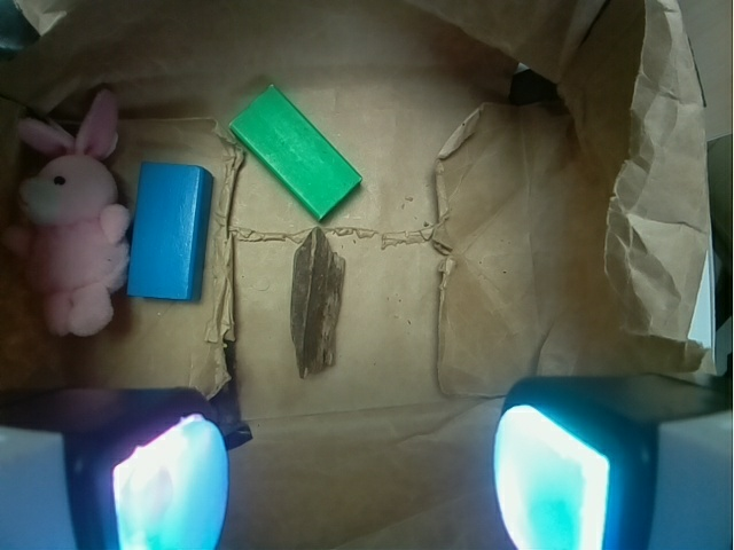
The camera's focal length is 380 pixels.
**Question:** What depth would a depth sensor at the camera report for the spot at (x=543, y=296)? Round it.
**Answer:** The spot at (x=543, y=296) sits about 20 centimeters away.

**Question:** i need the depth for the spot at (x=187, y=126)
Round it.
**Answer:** I'd say 18 centimeters.

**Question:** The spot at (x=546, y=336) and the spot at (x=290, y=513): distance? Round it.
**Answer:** About 16 centimeters.

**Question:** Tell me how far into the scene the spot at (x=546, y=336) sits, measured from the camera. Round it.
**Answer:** About 19 centimeters.

